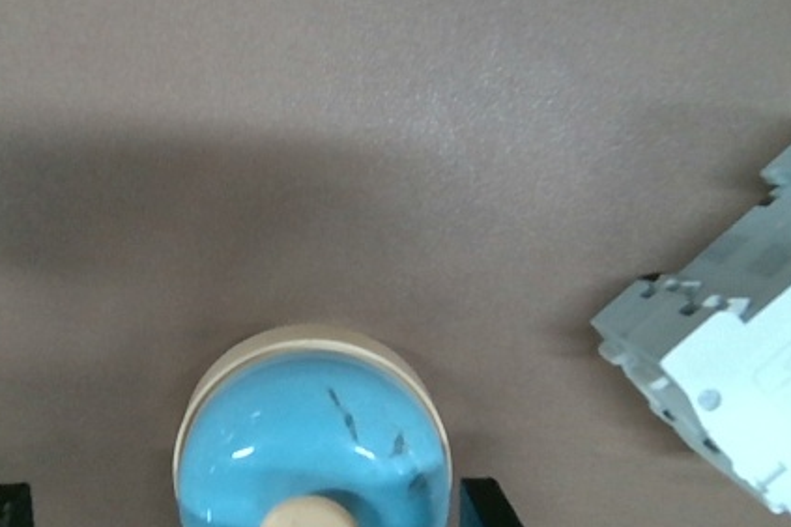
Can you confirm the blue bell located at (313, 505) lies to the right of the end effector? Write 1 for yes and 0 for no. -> 1
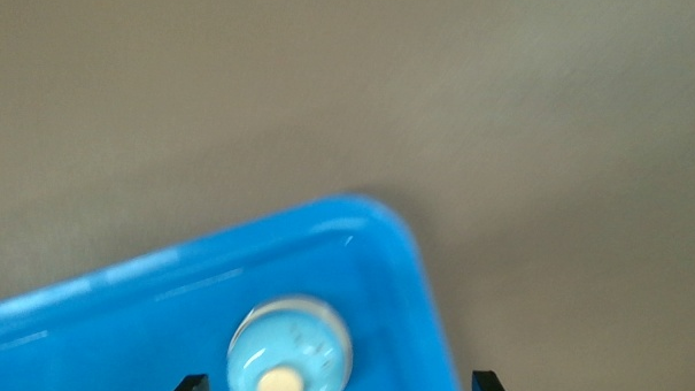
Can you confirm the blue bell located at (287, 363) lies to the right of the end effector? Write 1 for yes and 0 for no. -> 0
